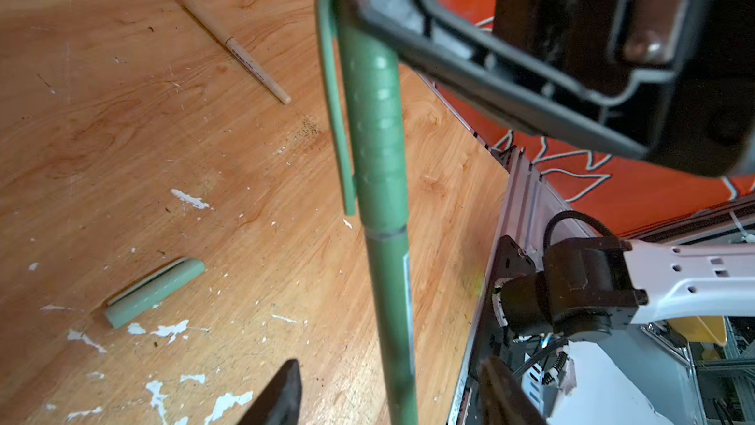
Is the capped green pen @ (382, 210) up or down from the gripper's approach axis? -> up
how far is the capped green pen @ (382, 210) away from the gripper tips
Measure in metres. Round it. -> 0.05
